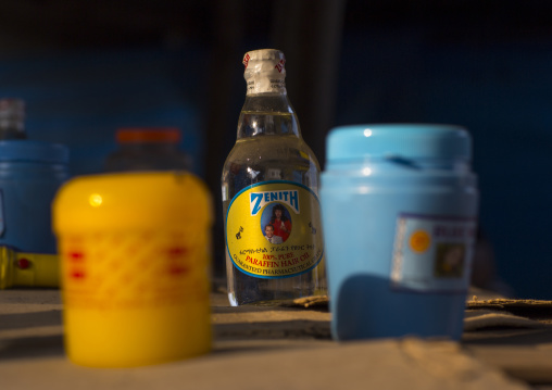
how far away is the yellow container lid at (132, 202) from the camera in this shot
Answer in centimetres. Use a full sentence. The z-distance from the camera to the yellow container lid at (132, 202) is 54.6 cm.
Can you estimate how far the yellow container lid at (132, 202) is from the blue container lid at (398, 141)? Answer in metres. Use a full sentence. The yellow container lid at (132, 202) lies at a distance from the blue container lid at (398, 141) of about 0.155 m.
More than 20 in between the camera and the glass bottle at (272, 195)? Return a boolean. true
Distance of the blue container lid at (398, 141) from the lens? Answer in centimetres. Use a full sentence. The blue container lid at (398, 141) is at a depth of 57.6 cm.
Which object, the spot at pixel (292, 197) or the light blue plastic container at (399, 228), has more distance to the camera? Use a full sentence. Checking the spot at pixel (292, 197) against the light blue plastic container at (399, 228), the farther from the camera turns out to be the spot at pixel (292, 197).
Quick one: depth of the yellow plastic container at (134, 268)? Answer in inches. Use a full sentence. The estimated depth of the yellow plastic container at (134, 268) from the camera is 21.5 in.
